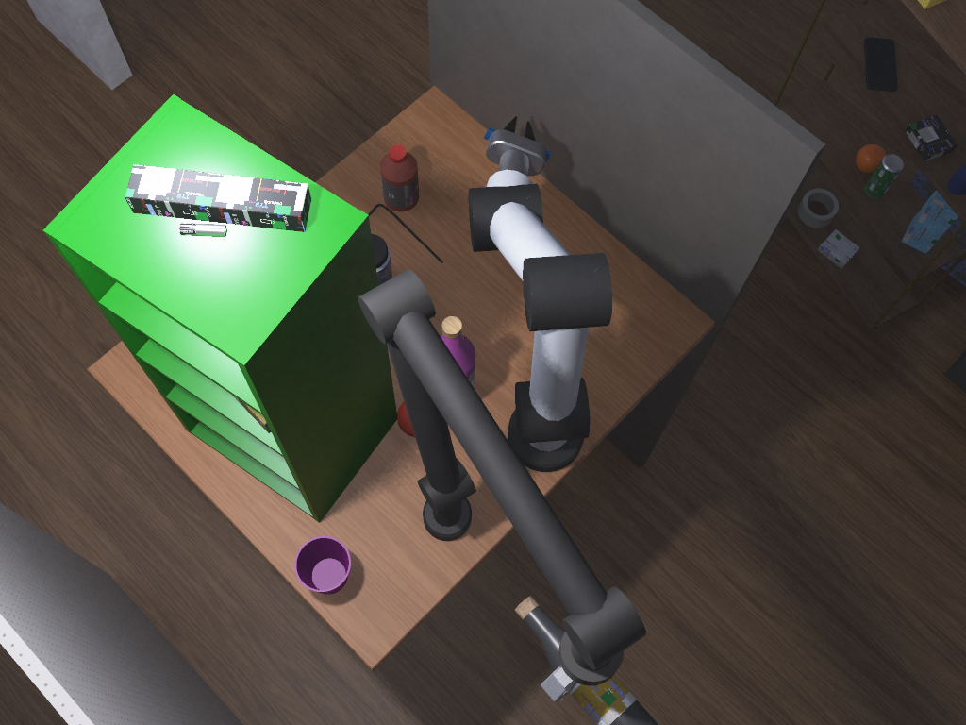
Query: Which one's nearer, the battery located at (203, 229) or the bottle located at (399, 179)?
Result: the battery
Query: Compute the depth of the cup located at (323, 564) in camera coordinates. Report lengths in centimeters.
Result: 178 cm
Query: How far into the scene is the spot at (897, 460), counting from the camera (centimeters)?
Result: 283 cm
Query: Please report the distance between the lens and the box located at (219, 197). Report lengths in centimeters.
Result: 119 cm
